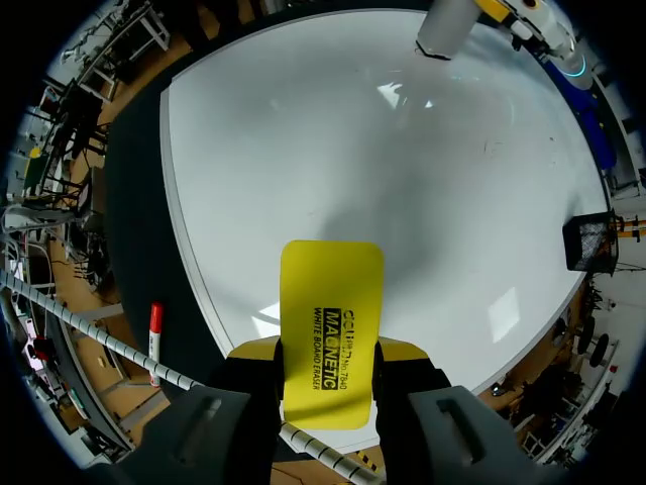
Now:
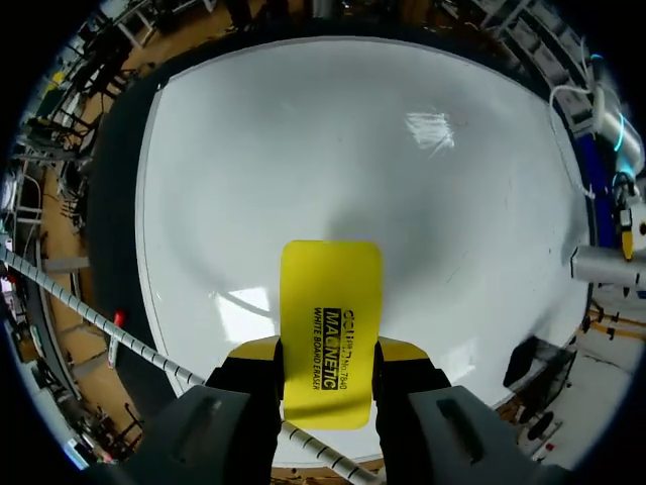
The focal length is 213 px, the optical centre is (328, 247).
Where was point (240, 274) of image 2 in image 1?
[300, 188]
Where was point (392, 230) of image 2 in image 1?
[422, 124]
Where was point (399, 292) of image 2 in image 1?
[450, 172]
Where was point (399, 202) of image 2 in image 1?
[418, 104]
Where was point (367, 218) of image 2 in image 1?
[399, 118]
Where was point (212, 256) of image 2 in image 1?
[264, 183]
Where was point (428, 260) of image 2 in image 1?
[460, 143]
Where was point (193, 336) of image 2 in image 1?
[253, 285]
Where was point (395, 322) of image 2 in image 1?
[458, 201]
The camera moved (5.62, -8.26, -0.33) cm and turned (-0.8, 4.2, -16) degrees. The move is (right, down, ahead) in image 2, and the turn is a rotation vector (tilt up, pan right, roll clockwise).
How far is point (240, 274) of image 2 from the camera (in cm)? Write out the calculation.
Same point in image 1: (300, 188)
Lens distortion: small
With the camera's turn undone = (300, 188) rotated by (0.8, -4.2, 16) degrees = (302, 177)
Shift in y = 177 - 274 = -97 px
Pixels from centre = 177 - 247 = -70 px
Depth = (focal length * move down - pixels from centre * move ahead) / shift = (213 * (-8.26) - (-70) * (-0.33)) / (-97) = (-1759.38 - 23.1) / (-97) = -1782.48 / (-97) = 18.4 cm
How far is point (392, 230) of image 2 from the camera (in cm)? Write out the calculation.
Same point in image 1: (422, 124)
Lens distortion: too large to triangulate
Depth by eye ~ 18.4 cm
